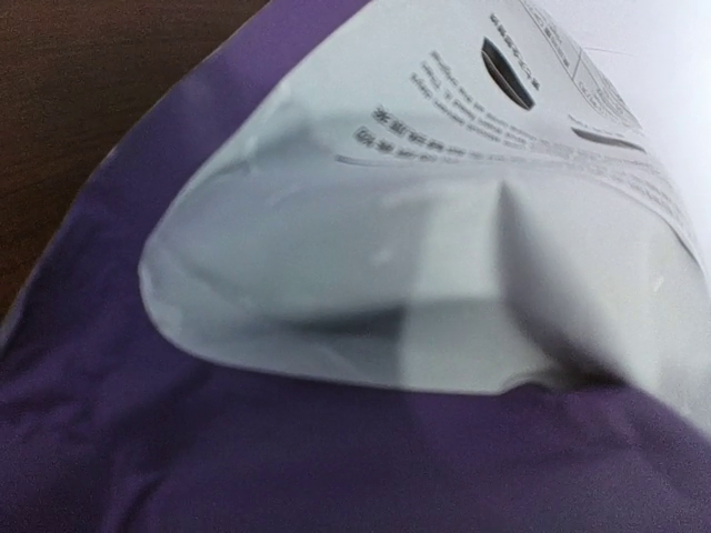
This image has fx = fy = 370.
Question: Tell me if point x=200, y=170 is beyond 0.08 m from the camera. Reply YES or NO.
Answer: YES

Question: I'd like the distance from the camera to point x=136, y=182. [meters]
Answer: 0.111 m

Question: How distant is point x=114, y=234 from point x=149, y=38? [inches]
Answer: 3.5 in

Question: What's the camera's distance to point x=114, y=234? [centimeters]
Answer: 10.5 cm

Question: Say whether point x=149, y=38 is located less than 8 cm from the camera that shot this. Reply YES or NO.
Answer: NO

